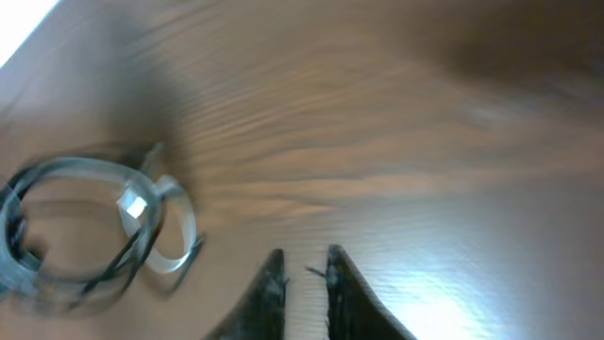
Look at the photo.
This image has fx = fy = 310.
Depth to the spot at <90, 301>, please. 0.455 meters
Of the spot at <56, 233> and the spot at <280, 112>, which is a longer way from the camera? the spot at <56, 233>
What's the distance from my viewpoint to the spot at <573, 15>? 0.150 meters
